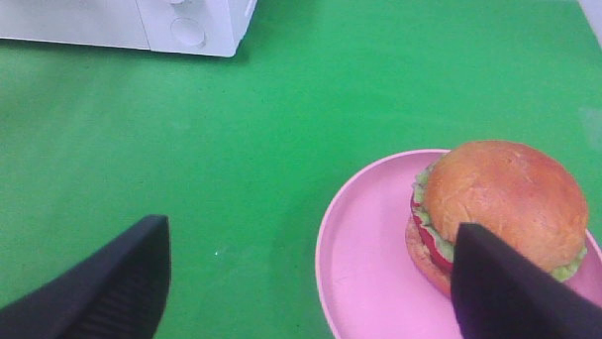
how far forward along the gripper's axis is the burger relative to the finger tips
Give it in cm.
approx. 18.1 cm

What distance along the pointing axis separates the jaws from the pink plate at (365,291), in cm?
approx. 20.8 cm

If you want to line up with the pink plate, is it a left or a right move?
right

